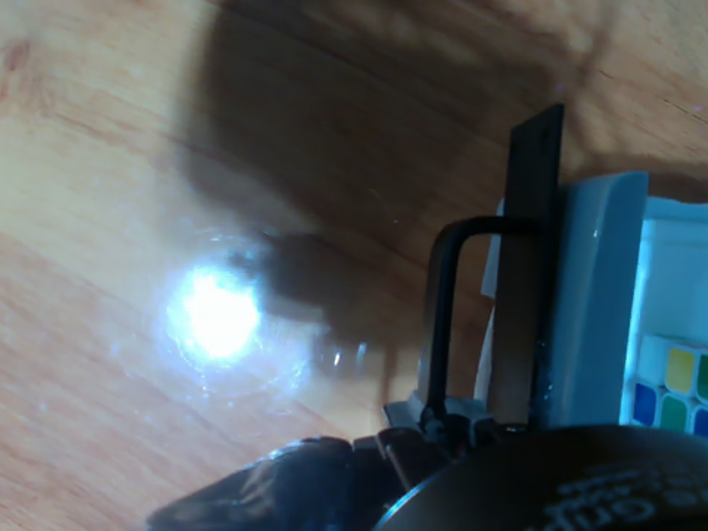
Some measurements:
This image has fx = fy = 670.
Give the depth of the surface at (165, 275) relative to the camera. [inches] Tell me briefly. Its depth is about 14.0 inches.
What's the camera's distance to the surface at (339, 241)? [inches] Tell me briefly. Depth: 14.4 inches.
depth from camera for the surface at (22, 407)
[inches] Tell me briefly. 13.8 inches, roughly.
